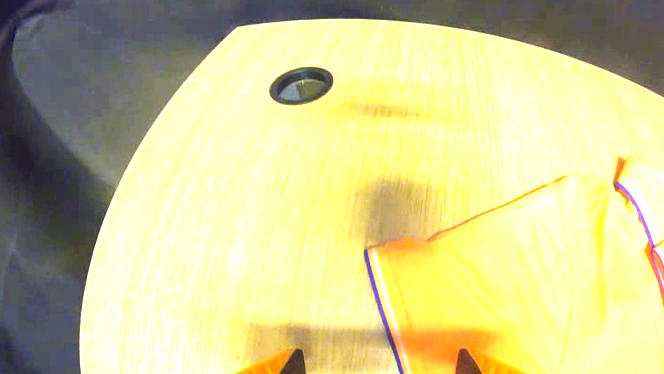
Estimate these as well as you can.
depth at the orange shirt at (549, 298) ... 5.4 inches
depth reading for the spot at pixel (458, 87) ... 9.4 inches
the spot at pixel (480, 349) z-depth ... 5.2 inches
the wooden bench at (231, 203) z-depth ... 8.3 inches
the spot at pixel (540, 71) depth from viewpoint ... 9.6 inches
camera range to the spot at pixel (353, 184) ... 7.9 inches
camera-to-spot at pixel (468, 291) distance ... 5.9 inches
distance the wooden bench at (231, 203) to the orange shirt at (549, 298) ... 8.9 inches
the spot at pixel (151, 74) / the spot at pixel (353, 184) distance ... 14.0 inches
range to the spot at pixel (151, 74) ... 13.4 inches
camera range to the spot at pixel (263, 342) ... 6.2 inches
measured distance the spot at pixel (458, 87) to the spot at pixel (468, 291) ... 7.7 inches
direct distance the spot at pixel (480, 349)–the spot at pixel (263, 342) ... 5.1 inches
